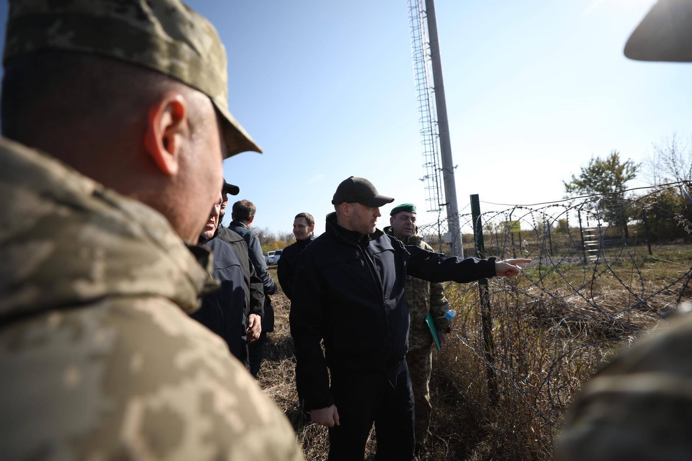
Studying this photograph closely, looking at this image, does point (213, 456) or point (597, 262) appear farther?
point (597, 262)

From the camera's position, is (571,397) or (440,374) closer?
(571,397)

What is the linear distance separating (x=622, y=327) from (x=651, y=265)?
11.0m

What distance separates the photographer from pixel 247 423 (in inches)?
18.7

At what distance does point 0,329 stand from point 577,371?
3.68m

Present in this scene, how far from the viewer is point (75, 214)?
468 millimetres

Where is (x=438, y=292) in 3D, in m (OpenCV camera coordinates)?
(1.02, 0.69, 3.86)

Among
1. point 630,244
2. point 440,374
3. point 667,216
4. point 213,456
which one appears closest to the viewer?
point 213,456

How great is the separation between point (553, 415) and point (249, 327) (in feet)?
8.58

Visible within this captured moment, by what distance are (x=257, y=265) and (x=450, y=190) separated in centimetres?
566

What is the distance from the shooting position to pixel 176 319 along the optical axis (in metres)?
0.51

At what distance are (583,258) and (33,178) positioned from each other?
661 inches

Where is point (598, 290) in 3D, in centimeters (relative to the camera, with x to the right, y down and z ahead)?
(638, 153, 879)

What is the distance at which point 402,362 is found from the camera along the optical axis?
2.64 meters

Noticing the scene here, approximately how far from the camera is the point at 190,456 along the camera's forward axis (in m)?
0.41

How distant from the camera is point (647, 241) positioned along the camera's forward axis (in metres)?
9.12

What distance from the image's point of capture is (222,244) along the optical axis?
2785mm

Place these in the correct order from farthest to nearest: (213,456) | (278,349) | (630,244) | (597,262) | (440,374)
(630,244) > (278,349) > (440,374) > (597,262) > (213,456)

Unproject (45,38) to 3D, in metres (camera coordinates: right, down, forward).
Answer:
(-0.57, -0.37, 0.66)

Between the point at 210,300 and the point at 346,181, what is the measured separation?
1359mm

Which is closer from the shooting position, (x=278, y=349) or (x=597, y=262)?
(x=597, y=262)

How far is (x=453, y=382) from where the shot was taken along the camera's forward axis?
4.37m

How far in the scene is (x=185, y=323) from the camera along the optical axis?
52cm
